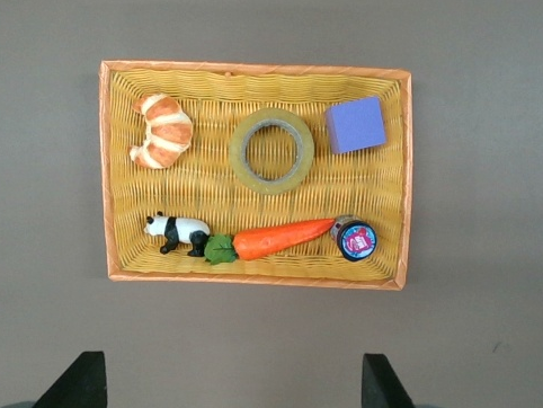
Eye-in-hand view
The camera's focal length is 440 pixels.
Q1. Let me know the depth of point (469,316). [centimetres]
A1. Somewhere near 64.7 cm.

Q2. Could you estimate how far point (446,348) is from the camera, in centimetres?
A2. That's 65.0 cm.

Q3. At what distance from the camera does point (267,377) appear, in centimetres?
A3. Somewhere near 65.0 cm.

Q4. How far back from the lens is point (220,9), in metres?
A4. 0.606 m.

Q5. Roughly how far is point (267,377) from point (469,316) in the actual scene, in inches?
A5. approx 12.3 in

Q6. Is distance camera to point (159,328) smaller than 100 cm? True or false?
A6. true

